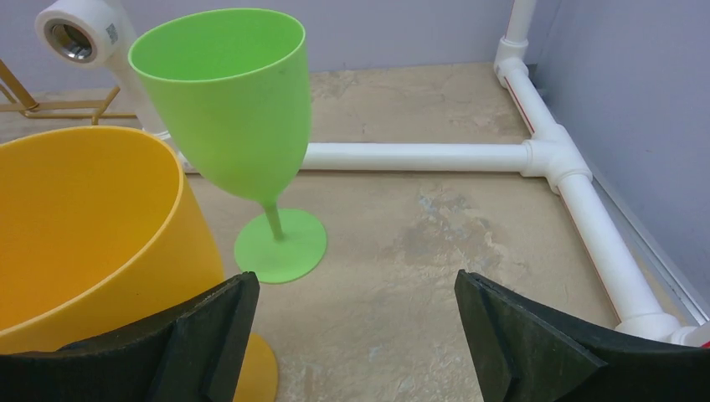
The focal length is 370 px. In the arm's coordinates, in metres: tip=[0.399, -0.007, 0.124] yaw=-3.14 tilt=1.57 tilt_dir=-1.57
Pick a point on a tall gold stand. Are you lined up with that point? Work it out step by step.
Tall gold stand: at (33, 105)
Spot straight below the gripper: (366, 367)
Error right in the picture ≈ -0.338 m
Error up in the picture ≈ 0.245 m
Picture right, in the arm's axes = (cos(yaw), sin(yaw)) = (cos(-3.14), sin(-3.14)) = (-1.000, -0.002)
Picture up, in the arm's axes = (-sin(yaw), cos(yaw)) = (0.002, -1.000)
Move = error right × picture right + error up × picture up = -0.338 × (-1.000, -0.002) + 0.245 × (0.002, -1.000) = (0.338, -0.244) m
Goal = tip + move = (0.399, -0.007) + (0.338, -0.244) = (0.737, -0.251) m
Length of the move = √(0.338² + (-0.244)²) = 0.417 m
Lined up (within 0.02 m)? 0.417 ≥ 0.02, so no
